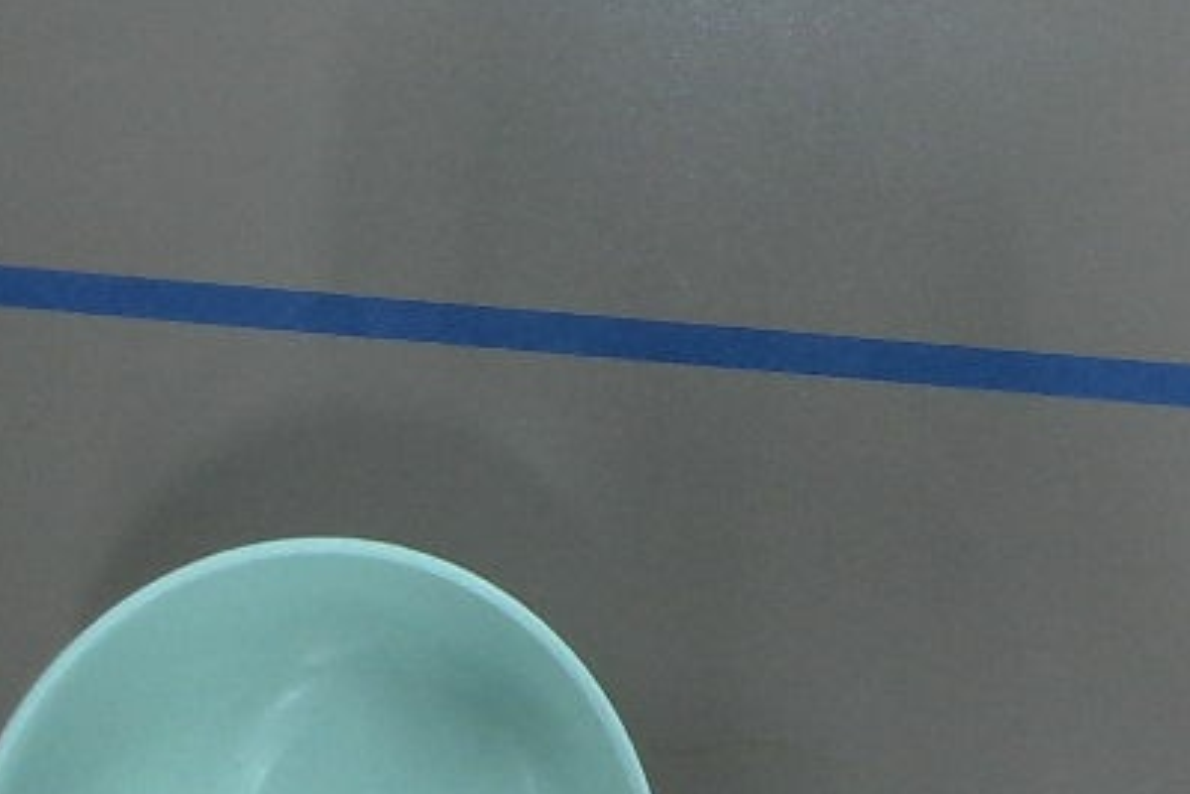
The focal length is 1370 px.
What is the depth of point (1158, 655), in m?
0.316
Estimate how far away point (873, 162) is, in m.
0.341
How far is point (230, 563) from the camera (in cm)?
27.4
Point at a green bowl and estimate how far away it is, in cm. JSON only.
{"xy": [310, 724], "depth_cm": 31.0}
